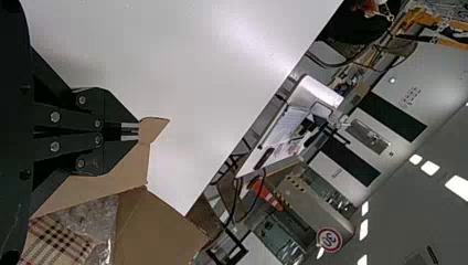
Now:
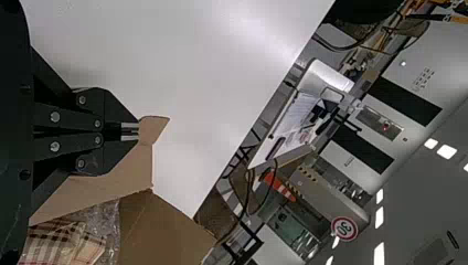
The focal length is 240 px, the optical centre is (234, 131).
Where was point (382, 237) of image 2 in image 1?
[365, 250]
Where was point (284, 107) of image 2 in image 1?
[274, 119]
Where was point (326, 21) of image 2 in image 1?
[319, 38]
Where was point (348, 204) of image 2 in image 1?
[334, 215]
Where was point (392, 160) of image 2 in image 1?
[378, 174]
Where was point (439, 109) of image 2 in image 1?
[425, 127]
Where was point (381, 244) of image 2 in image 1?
[364, 256]
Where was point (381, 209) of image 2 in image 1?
[366, 221]
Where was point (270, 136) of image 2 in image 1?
[260, 146]
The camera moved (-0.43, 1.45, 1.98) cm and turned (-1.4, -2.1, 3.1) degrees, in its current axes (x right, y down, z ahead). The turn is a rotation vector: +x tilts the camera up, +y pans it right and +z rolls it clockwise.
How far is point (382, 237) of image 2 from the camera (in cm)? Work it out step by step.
In image 1: (365, 250)
Lens distortion: small
Corrected for the turn = (365, 250) rotated by (1.4, 2.1, -3.1) degrees = (381, 238)
Parallax in x = 381 - 382 = -1 px, too small to triangulate
Depth by eye ≈ 532.9 cm
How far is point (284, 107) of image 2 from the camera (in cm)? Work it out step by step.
In image 1: (274, 119)
Lens distortion: small
Corrected for the turn = (274, 119) rotated by (1.4, 2.1, -3.1) degrees = (282, 111)
Parallax in y = 111 - 107 = 4 px, too small to triangulate
Depth by eye ≈ 103.4 cm
